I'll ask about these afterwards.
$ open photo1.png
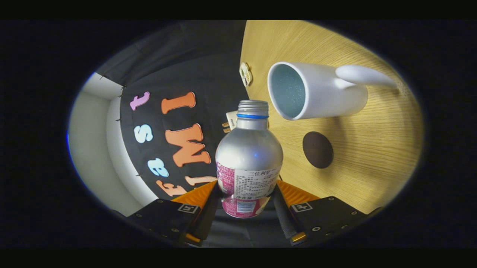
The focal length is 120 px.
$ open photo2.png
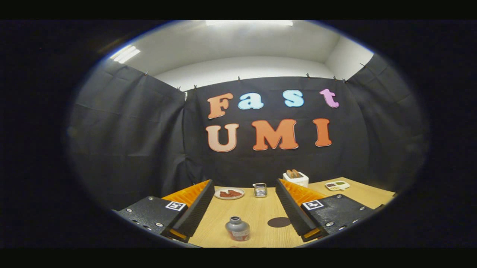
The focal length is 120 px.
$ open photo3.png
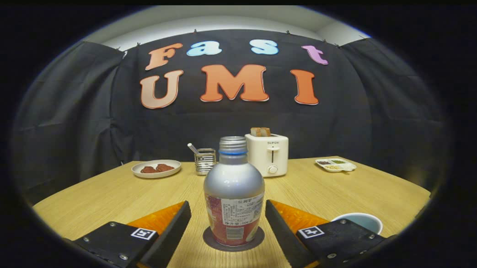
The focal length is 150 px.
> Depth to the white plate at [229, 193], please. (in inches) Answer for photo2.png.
31.8
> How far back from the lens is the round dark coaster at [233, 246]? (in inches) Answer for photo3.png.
6.4
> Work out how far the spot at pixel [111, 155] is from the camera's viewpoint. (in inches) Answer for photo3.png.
30.3
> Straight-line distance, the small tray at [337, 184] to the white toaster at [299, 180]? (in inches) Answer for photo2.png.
16.2
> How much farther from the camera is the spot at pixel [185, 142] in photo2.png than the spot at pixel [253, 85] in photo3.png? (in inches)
13.7
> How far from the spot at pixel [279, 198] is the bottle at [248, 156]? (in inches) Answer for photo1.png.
2.4
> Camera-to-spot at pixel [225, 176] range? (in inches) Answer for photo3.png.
6.1
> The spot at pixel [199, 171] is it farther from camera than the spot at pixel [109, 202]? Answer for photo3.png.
Yes.
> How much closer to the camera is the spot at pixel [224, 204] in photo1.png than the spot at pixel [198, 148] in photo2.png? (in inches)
41.5
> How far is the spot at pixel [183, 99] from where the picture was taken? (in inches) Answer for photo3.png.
33.1
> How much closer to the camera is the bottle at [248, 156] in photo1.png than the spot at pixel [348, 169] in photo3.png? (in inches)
14.6
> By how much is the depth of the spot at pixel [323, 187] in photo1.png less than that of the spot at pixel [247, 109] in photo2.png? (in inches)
33.8
